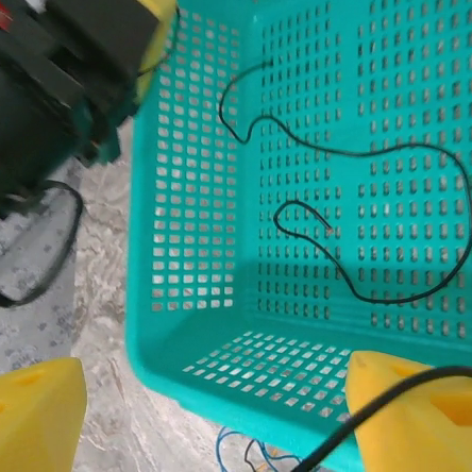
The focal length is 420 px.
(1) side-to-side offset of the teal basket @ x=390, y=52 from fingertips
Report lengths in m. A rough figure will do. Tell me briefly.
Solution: From here, 0.13 meters right.
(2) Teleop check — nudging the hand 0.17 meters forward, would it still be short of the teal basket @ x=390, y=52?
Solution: yes
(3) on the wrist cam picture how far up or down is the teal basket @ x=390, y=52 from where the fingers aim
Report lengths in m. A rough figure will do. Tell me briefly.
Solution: It's 0.05 meters up.
